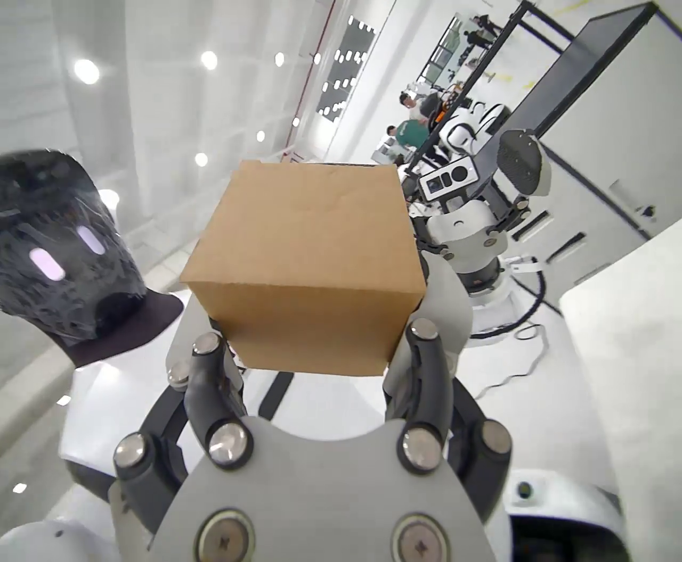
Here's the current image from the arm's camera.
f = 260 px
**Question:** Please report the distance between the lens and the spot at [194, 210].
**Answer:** About 500.9 cm.

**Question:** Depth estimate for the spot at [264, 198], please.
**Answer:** About 10.4 cm.

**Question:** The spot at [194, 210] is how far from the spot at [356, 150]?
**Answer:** About 414.8 cm.

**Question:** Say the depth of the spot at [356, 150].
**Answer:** About 654.1 cm.

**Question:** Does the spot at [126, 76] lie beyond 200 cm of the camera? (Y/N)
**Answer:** Y.

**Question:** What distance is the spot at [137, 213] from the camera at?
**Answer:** About 413.5 cm.

